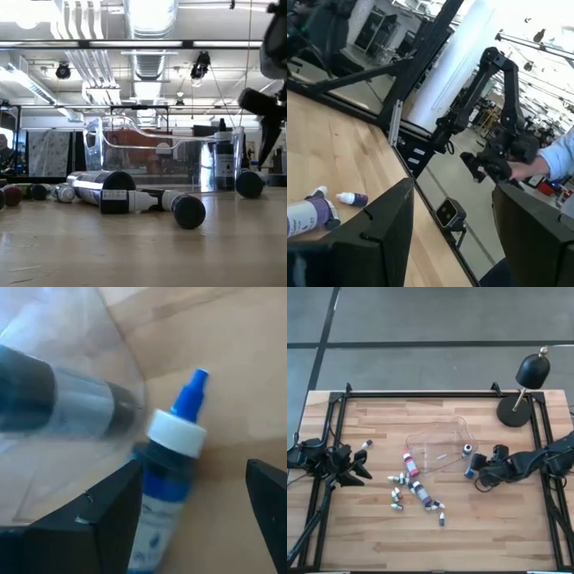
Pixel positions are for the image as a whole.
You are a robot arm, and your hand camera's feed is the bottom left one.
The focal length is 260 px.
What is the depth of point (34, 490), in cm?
19.6
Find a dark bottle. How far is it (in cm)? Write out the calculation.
Location: (41, 398)
Opposite edges: (31, 434), (49, 365)
Span in pixels = √((49 - 31)² + (434 - 365)²) = 71 px
Real span ≈ 3.2 cm
Depth = focal length · real span / span in pixels = 260 · 3.2 / 71 = 11.7 cm
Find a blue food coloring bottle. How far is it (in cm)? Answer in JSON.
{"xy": [164, 474], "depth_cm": 11.9}
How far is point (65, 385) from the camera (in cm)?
12.1
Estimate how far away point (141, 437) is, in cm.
15.9
